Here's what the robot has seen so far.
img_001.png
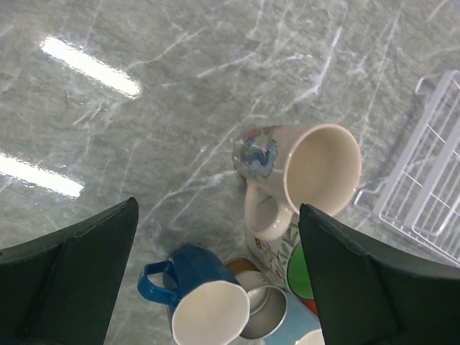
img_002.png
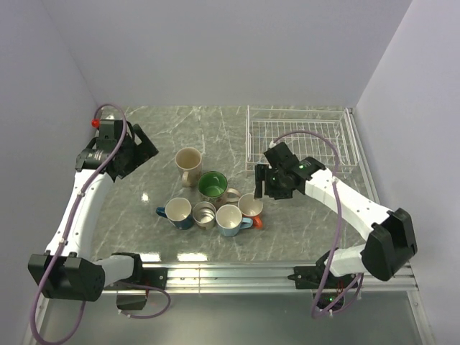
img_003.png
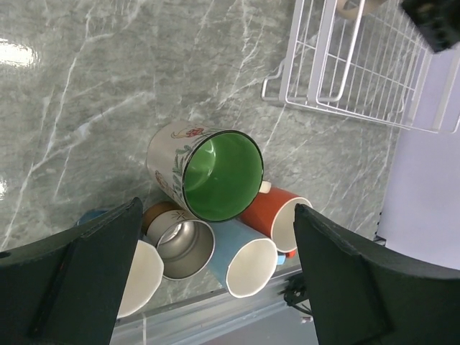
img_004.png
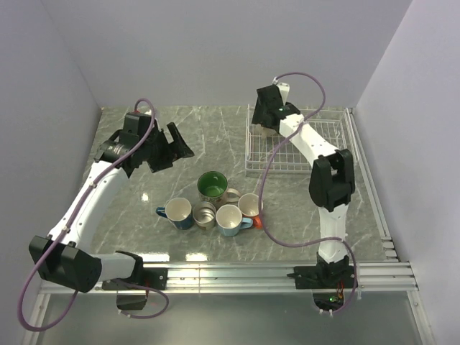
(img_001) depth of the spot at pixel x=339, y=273 Around 9.5 centimeters.
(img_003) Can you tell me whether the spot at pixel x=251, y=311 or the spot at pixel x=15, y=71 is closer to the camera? The spot at pixel x=15, y=71.
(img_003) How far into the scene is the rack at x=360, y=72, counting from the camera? Around 55.6 centimeters.
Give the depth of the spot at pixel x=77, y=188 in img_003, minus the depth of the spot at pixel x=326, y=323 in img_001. 21.5 centimeters.
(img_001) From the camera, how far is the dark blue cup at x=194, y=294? Around 27.0 centimeters.
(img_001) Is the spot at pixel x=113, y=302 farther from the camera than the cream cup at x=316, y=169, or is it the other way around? The cream cup at x=316, y=169.
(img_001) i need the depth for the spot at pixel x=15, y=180 Around 29.1 centimeters.
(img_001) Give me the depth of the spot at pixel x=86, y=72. Around 29.5 centimeters.
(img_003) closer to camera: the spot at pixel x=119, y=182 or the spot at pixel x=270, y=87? The spot at pixel x=119, y=182.
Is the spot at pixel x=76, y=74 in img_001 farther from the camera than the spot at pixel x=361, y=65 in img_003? No.
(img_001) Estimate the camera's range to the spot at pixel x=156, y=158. Around 34.1 centimeters.
